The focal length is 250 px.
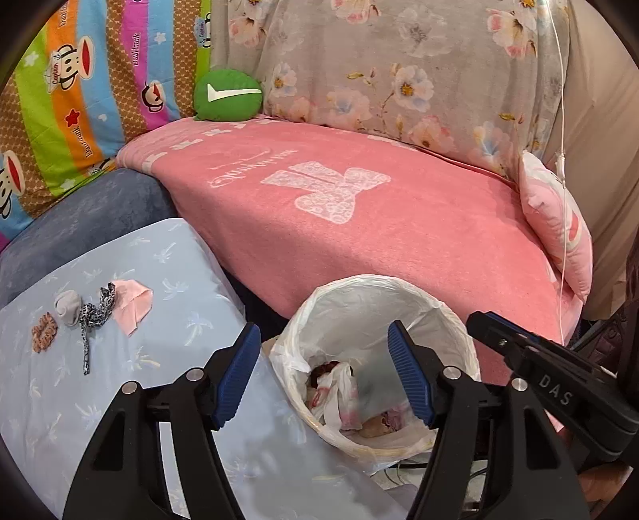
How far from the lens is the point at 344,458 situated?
0.184 m

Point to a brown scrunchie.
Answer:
(43,331)

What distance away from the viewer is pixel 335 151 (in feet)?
2.213

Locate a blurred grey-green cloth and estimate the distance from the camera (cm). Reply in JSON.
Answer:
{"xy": [374, 394], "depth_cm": 38.5}

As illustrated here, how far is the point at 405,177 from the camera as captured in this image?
0.585 m

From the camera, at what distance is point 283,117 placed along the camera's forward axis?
1.020m

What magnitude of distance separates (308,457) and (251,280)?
1.337ft

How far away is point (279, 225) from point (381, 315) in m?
0.228

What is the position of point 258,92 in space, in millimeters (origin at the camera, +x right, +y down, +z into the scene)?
(-324, -823, 961)

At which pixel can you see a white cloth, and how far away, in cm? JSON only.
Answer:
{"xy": [335, 390], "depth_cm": 38.5}

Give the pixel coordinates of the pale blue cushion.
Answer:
(73, 413)

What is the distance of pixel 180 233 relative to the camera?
0.411 metres

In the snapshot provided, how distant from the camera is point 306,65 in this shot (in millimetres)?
776

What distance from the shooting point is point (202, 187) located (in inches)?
18.98

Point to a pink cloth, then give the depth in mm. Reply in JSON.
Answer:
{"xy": [134, 304], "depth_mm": 276}

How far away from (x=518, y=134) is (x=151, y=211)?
1207 mm

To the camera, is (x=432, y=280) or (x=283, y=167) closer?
(x=432, y=280)

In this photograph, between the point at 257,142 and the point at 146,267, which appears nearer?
the point at 146,267

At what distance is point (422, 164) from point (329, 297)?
0.571m

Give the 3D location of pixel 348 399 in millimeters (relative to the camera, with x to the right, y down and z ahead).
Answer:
(40, 237, 375)

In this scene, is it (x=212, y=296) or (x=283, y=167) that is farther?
(x=283, y=167)

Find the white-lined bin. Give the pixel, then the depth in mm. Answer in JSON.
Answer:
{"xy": [447, 316], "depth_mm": 312}

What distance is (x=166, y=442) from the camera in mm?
162
